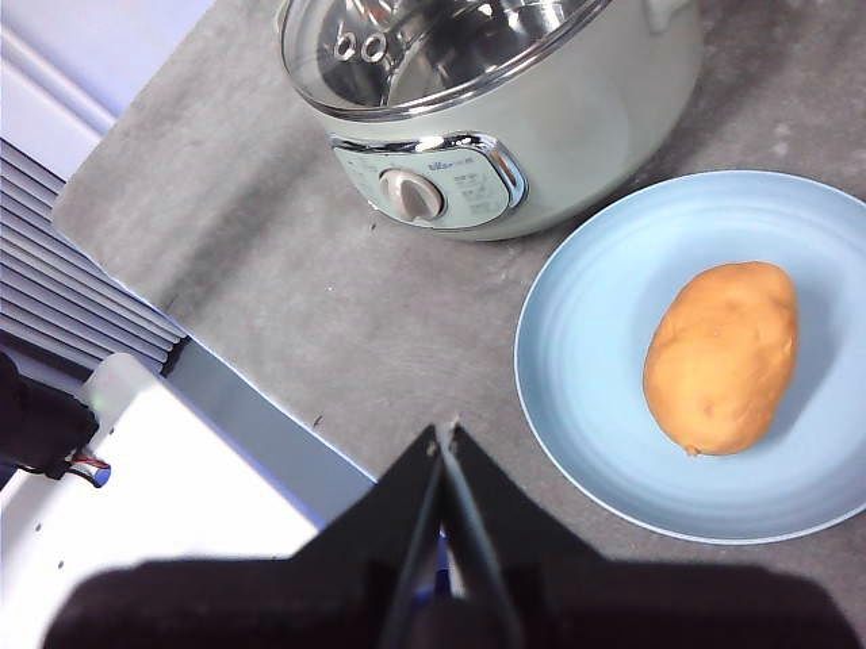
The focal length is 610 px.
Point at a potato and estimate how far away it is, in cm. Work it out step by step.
Position in the image: (720, 354)
Edges: (682, 446), (765, 263)
Span in pixels = sqrt((765 - 682)^2 + (446 - 263)^2) = 201 px
Actual span: about 9.2 cm
Distance = focal length * actual span / span in pixels = 610 * 9.2 / 201 = 27.9 cm
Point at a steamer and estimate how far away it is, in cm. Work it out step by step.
Position in the image: (596, 122)
Edges: (321, 121), (677, 121)
Span in pixels = 677 - 321 = 356 px
Actual span: about 20.6 cm
Distance = focal length * actual span / span in pixels = 610 * 20.6 / 356 = 35.3 cm
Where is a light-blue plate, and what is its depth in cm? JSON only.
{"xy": [582, 340], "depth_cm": 35.4}
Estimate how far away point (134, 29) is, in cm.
123.7
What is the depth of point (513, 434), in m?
0.351
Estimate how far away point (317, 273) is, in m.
0.480
